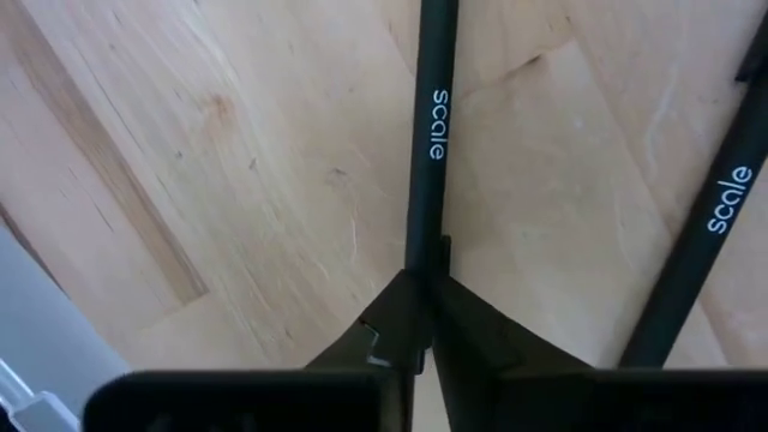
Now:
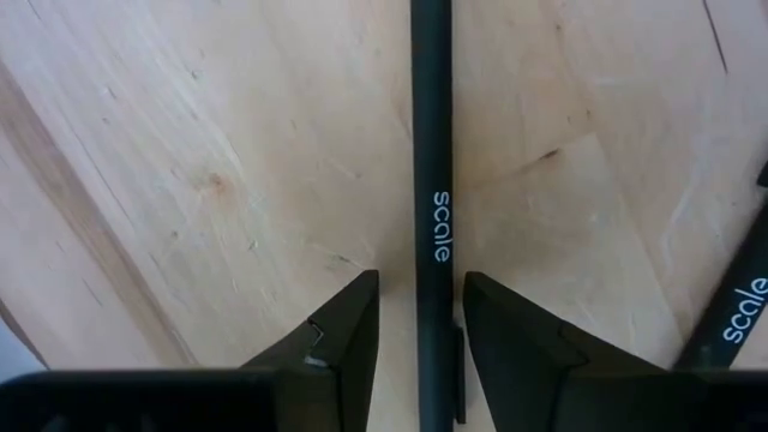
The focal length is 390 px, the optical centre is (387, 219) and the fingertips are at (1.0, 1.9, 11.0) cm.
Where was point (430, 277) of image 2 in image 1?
[423, 180]
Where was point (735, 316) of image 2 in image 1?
[718, 207]
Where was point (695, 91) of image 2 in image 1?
out of view
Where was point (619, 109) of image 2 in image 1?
[598, 14]
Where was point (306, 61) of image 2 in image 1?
out of view
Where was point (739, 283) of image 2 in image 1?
[721, 175]
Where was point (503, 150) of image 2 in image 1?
[488, 55]
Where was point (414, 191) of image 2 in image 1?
[415, 91]
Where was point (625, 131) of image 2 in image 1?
[606, 33]
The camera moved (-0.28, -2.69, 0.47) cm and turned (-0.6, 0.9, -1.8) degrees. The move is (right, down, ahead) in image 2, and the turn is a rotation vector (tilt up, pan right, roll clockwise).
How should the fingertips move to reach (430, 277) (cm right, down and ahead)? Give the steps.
In image 1: (423, 180)
Lens distortion: small
With the camera's turn undone = (423, 180) rotated by (0.6, -0.9, 1.8) degrees = (418, 177)
Parallax in y = 177 - 277 = -100 px
Pixels from centre = 177 - 219 = -42 px
Depth = (focal length * move down - pixels from centre * move ahead) / parallax = (390 * (-2.69) - (-42) * 0.47) / (-100) = (-1049.1 - (-19.74)) / (-100) = -1029.36 / (-100) = 10.3 cm
Right of the camera = (x - centre x) * depth / focal length = (430 - 387) * 10.3 / 390 = 1.1 cm
Down from the camera = (y - centre y) * depth / focal length = (277 - 219) * 10.3 / 390 = 1.5 cm
Offset = (right, down, depth) - fingertips = (1.1, 1.5, 10.3) - (1.0, 1.9, 11.0) = (0.1, -0.4, -0.7) cm
Would the fingertips close on that exact spot? yes
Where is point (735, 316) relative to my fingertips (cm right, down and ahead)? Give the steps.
In image 1: (718, 207)
Lens distortion: small
With the camera's turn undone = (718, 207) rotated by (0.6, -0.9, 1.8) degrees = (708, 213)
Parallax in y = 213 - 316 = -103 px
Pixels from centre = 213 - 219 = -6 px
Depth = (focal length * move down - pixels from centre * move ahead) / parallax = (390 * (-2.69) - (-6) * 0.47) / (-103) = (-1049.1 - (-2.82)) / (-103) = -1046.28 / (-103) = 10.2 cm
Right of the camera = (x - centre x) * depth / focal length = (735 - 387) * 10.2 / 390 = 9.1 cm
Down from the camera = (y - centre y) * depth / focal length = (316 - 219) * 10.2 / 390 = 2.5 cm
Offset = (right, down, depth) - fingertips = (9.1, 2.5, 10.2) - (1.0, 1.9, 11.0) = (8.1, 0.6, -0.8) cm
Would the fingertips close on that exact spot? no
